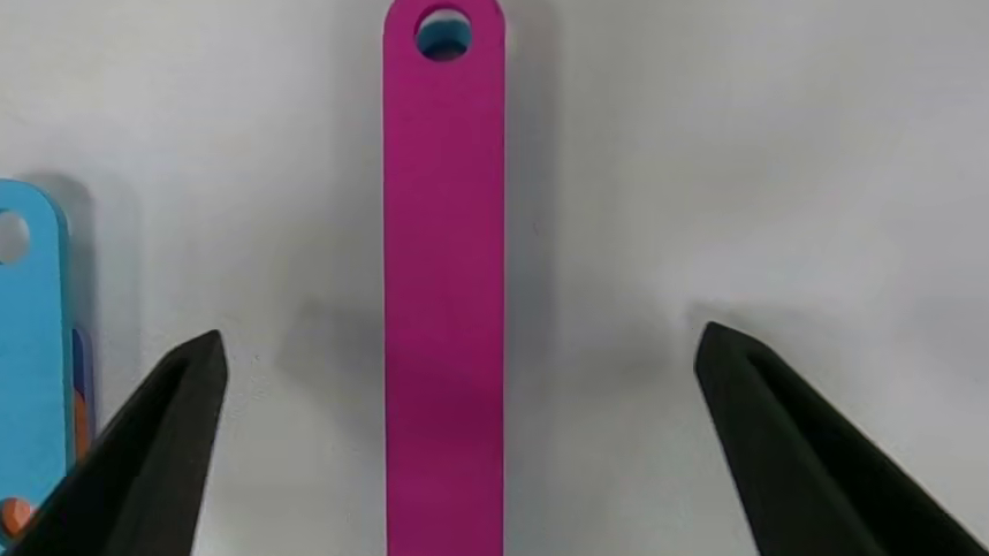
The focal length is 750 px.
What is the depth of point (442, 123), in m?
0.121
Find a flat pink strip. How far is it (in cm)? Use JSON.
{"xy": [443, 364], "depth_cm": 12.3}
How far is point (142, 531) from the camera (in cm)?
8.7
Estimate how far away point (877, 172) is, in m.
0.128
